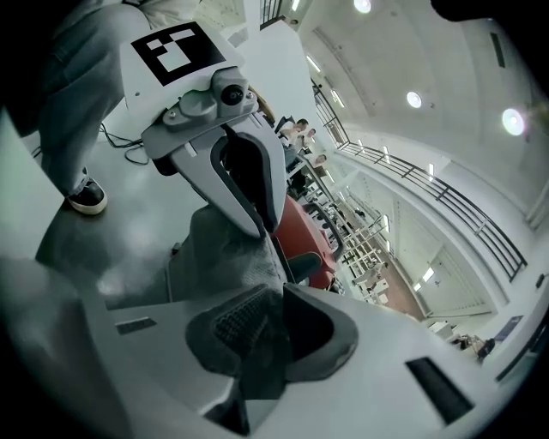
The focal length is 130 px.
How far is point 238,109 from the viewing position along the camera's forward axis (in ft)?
0.28

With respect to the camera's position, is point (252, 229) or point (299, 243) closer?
point (252, 229)

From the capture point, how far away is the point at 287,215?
0.629ft

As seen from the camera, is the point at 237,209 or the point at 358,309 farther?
the point at 237,209

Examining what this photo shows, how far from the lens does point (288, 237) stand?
0.598 feet

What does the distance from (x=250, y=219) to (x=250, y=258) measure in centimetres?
3.2

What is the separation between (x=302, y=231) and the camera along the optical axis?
0.608 ft

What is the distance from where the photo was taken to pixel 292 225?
0.19m

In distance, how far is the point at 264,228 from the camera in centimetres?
11.4

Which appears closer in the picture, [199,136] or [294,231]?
[199,136]

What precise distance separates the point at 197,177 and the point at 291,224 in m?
0.14

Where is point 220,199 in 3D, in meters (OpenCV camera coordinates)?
(-0.040, -0.014, 0.090)

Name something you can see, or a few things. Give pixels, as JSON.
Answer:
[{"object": "grey fabric dust bag", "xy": [219, 249]}]

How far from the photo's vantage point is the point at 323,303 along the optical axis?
67mm

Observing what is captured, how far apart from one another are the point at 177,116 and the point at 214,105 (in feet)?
0.09

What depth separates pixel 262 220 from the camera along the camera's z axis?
112 millimetres

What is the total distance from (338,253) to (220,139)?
263mm

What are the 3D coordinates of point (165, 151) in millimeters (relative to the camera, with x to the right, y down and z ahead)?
(-77, -47, 68)
